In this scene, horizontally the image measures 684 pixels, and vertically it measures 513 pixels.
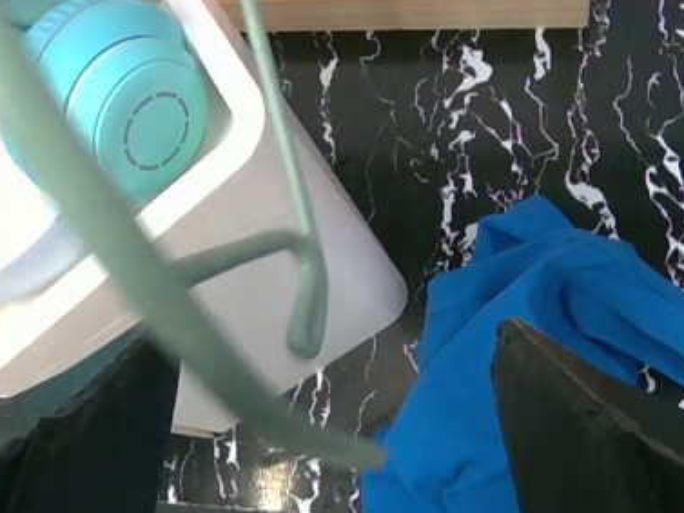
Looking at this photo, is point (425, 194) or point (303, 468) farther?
point (425, 194)

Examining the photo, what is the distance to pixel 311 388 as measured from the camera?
20.96 inches

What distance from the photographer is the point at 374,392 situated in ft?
1.701

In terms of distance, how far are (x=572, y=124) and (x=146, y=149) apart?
36.3cm

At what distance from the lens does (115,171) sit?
276 millimetres

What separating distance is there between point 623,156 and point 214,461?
0.377 meters

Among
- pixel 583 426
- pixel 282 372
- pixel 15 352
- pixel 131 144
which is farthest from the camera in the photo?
pixel 282 372

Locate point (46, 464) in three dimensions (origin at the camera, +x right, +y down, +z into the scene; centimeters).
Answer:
(-3.7, 2.6, 8.8)

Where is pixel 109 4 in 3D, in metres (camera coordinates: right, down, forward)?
(-0.092, -0.099, 0.275)

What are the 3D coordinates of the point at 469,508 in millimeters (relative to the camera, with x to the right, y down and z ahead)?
(78, 155, 440)

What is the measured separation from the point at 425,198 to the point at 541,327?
0.157 meters

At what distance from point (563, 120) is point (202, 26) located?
0.332 m

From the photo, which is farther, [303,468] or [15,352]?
[303,468]

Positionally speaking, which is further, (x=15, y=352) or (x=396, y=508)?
(x=396, y=508)

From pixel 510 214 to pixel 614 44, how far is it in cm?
17.4

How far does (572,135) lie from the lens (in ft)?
1.754

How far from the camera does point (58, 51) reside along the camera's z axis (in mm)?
264

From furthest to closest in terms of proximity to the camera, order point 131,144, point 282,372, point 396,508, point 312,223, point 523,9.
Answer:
point 523,9, point 282,372, point 396,508, point 312,223, point 131,144

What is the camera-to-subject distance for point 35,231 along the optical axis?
281 mm

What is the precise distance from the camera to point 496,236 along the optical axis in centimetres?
48.9

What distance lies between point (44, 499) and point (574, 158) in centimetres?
49.9

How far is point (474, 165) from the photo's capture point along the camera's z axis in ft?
1.802

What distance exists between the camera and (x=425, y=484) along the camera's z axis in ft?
1.482
